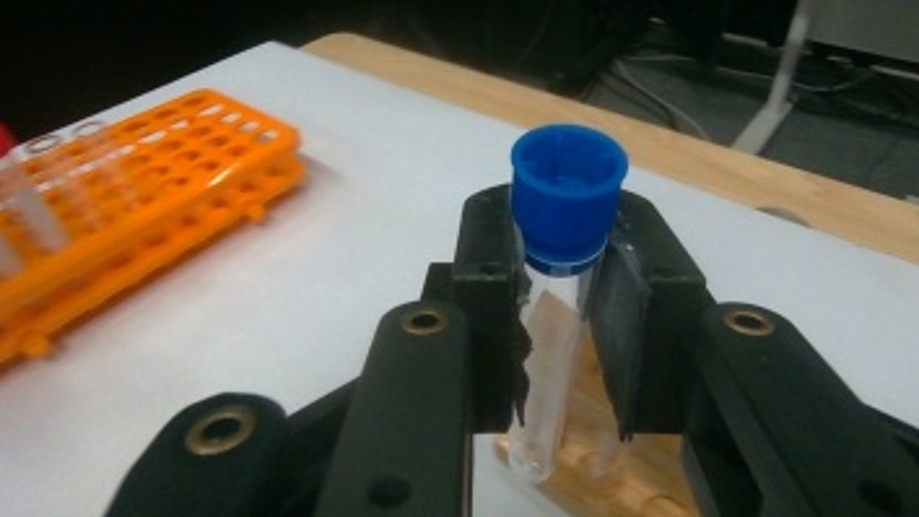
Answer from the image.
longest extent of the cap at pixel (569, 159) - 18 millimetres
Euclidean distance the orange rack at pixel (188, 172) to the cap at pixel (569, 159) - 347 millimetres
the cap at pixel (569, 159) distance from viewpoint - 71 millimetres
